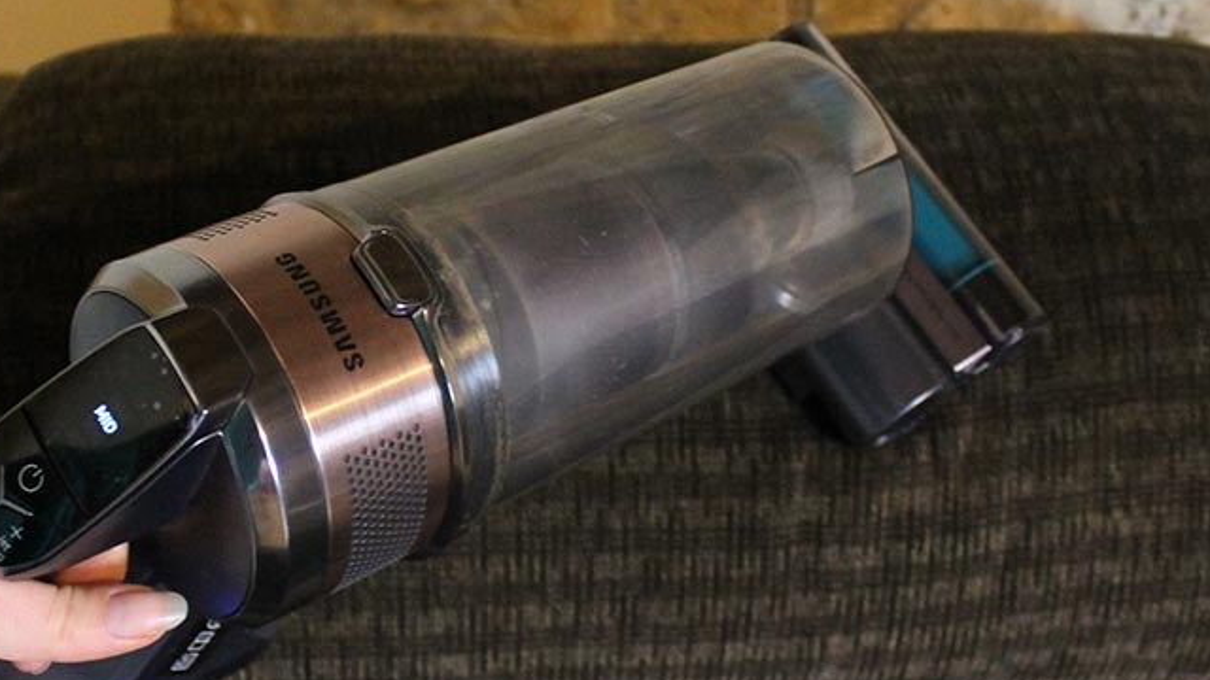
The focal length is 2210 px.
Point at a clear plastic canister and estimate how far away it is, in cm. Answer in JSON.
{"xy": [641, 250], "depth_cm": 66.0}
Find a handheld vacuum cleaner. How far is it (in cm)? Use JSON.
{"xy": [409, 391], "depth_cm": 60.5}
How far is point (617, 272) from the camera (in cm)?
65.2
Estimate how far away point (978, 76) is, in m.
0.80
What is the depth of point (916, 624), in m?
0.74
